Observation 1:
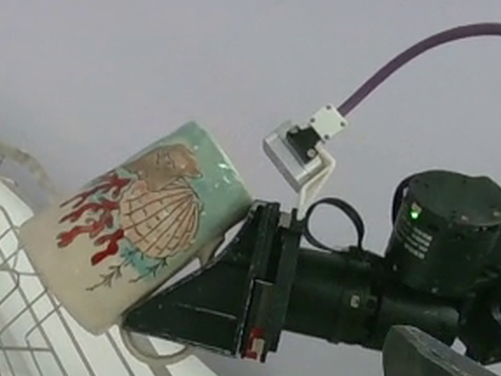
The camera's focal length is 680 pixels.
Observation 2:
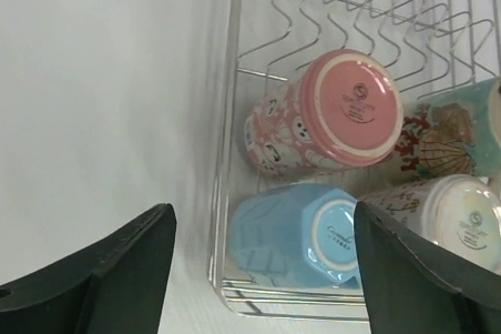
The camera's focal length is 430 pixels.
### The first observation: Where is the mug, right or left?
Left.

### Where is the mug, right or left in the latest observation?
Right.

